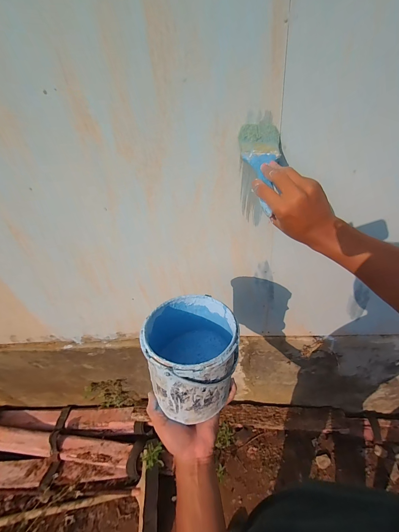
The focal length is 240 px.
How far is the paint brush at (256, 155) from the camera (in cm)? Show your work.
Edges: (252, 123), (270, 218)
Actual size parallel to the image plane: about 15.8 cm
Size in the image = sqrt((270 - 252)^2 + (218 - 123)^2) = 97 px
Distance from the camera = focal length * actual size / size in the image = 240 * 15.8 / 97 = 39.1 cm
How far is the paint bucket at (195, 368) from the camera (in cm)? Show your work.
Edges: (191, 294), (190, 425)
Actual size parallel to the image plane: about 23.3 cm
Size in the image = sqrt((191 - 190)^2 + (425 - 294)^2) = 131 px
Distance from the camera = focal length * actual size / size in the image = 240 * 23.3 / 131 = 42.7 cm
